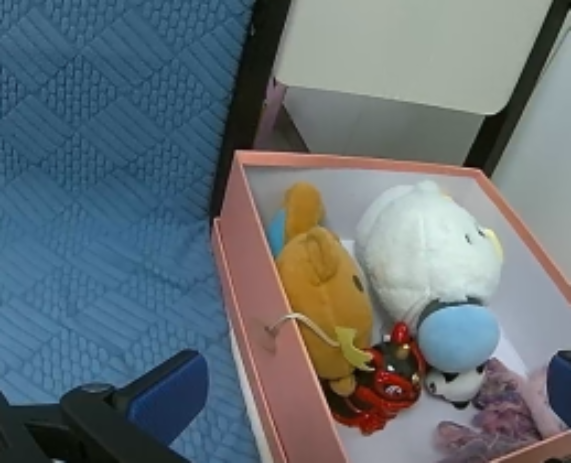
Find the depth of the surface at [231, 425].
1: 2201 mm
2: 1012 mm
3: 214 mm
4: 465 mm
4
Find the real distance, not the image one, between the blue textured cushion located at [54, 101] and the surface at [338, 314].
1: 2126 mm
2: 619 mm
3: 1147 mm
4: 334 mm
4
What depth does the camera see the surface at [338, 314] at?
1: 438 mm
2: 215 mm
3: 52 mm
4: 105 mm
1
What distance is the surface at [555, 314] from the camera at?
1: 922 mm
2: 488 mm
2
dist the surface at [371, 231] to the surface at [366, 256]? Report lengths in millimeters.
25 mm
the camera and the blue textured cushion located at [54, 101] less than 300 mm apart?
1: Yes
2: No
2
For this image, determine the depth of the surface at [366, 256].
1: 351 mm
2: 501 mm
2
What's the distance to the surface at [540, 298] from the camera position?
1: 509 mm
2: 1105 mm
1
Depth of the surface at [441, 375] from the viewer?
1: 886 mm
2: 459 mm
2
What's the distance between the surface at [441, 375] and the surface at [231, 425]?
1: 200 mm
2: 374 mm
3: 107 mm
1
